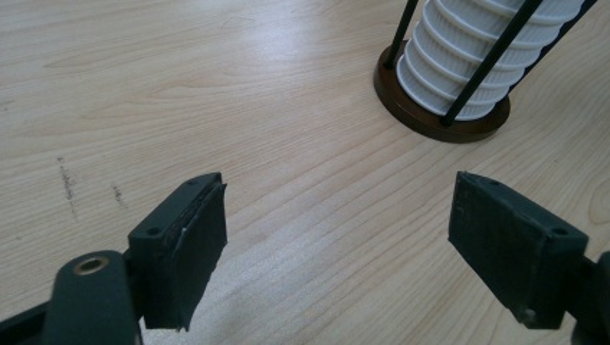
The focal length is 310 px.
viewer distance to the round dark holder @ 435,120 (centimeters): 21.6
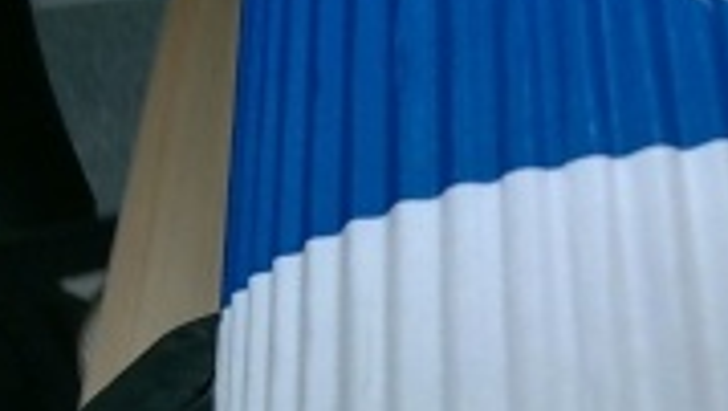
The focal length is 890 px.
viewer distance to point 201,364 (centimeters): 7.9
